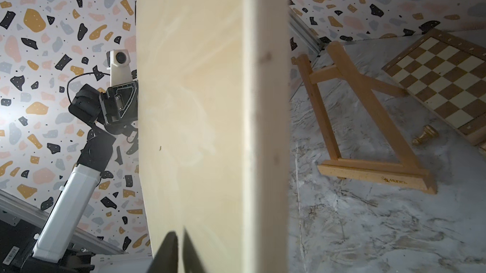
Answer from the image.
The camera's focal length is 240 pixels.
Q1. From the tips of the fingers, how far forward along the approach axis is the easel at (375, 175)?
[A] 7.1 centimetres [B] 13.8 centimetres [C] 26.6 centimetres
A1. [C]

Q2. Quick one: lateral offset from the jaws to the easel at (375, 175)?
[A] 28.4 centimetres right [B] 28.4 centimetres left
A2. [A]

